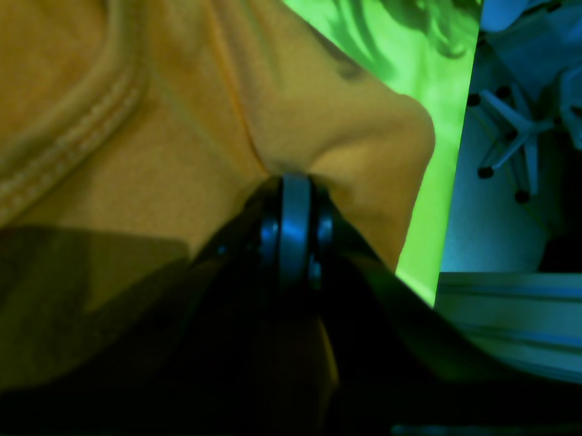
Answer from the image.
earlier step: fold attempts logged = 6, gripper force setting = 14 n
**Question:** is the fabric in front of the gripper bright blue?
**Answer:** no, it's a brownish-orange colour.

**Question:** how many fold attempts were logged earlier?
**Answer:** 6 fold attempts were logged.

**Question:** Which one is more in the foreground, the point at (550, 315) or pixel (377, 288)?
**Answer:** Pixel (377, 288) is nearer.

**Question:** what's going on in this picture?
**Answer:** a close-up shows a dark gripper against some brownish-orange fabric, with a bright green surface behind it and a wheeled chair base on the floor in the background.

